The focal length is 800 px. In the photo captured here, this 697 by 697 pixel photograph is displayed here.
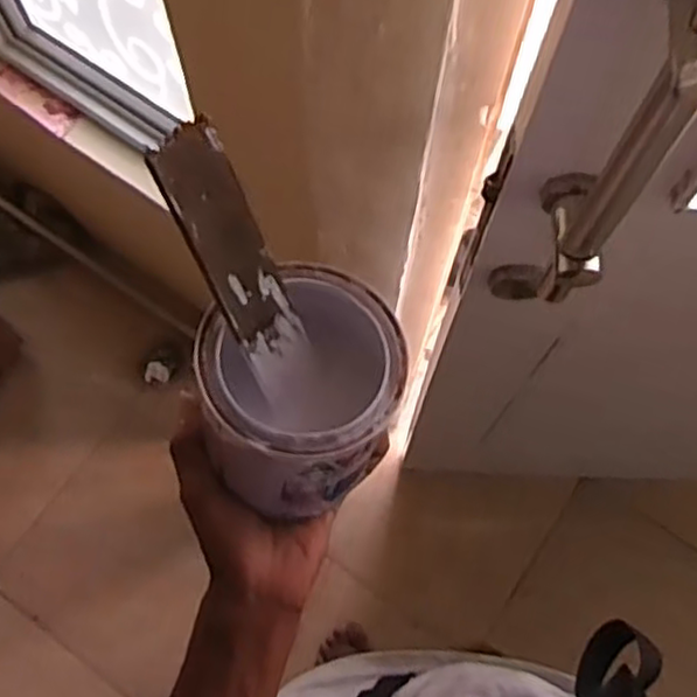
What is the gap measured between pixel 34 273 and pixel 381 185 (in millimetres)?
1201

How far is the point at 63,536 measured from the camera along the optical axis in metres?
1.559

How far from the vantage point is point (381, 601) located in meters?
1.505

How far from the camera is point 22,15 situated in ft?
3.563

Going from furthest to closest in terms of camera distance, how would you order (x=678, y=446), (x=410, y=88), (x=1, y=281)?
(x=1, y=281) → (x=678, y=446) → (x=410, y=88)

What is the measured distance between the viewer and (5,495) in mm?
1582

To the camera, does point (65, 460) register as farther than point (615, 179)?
Yes

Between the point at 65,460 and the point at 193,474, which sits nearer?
the point at 193,474

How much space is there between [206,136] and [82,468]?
136.4cm

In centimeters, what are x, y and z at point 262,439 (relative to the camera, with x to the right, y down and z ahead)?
(-4.1, 4.3, 37.6)

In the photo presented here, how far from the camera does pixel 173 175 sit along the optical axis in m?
0.341

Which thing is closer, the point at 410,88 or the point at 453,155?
the point at 410,88

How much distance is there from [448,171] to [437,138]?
2.03 inches

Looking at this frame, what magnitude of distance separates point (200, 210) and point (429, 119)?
0.990ft

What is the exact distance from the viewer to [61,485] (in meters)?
1.576

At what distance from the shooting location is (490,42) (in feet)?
1.768

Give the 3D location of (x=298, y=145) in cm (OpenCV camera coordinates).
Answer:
(-4.4, -17.9, 69.6)

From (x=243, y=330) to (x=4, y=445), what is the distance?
4.714 ft

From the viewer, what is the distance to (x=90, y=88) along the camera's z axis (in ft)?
3.778

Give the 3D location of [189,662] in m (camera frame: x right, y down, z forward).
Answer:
(-0.091, 0.180, 0.458)

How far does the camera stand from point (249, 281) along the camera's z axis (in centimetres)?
38.8

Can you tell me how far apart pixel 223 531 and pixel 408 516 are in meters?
1.098

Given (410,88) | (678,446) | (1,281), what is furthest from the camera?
(1,281)
